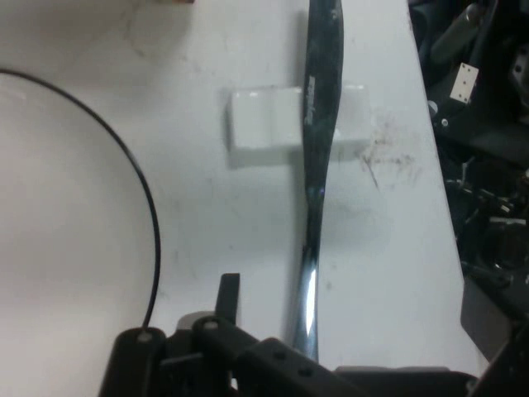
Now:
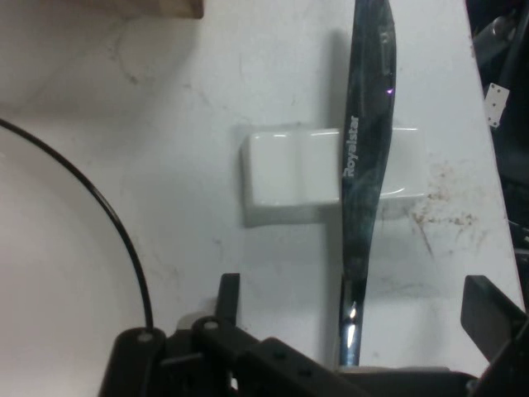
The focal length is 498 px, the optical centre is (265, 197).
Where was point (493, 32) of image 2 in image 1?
[467, 18]
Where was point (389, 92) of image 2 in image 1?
[338, 55]
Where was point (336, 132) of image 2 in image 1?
[299, 91]
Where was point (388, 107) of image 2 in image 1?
[337, 67]
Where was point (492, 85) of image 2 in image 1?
[462, 65]
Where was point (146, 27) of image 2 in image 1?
[150, 12]
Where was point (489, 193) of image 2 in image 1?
[424, 138]
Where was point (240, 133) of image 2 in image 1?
[226, 93]
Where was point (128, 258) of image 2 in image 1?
[139, 191]
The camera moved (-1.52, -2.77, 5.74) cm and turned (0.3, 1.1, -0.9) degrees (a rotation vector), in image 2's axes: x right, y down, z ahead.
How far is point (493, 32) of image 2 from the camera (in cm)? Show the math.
In image 1: (467, 18)
Lens distortion: small
With the camera's turn undone = (467, 18) rotated by (-0.3, -1.1, 0.9) degrees = (458, 25)
Disparity in x = 458 - 493 = -35 px
Pixels from centre = 458 - 265 = 193 px
Depth = (focal length * move right - pixels from centre * move ahead) / disparity = (498 * (-1.52) - 193 * 5.74) / (-35) = (-756.96 - 1107.82) / (-35) = -1864.78 / (-35) = 53.3 cm
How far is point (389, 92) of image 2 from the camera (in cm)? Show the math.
In image 1: (338, 55)
Lens distortion: small
With the camera's turn undone = (338, 55) rotated by (-0.3, -1.1, 0.9) degrees = (330, 59)
Disparity in x = 330 - 389 = -59 px
Pixels from centre = 330 - 265 = 65 px
Depth = (focal length * move right - pixels from centre * move ahead) / disparity = (498 * (-1.52) - 65 * 5.74) / (-59) = (-756.96 - 373.1) / (-59) = -1130.06 / (-59) = 19.2 cm
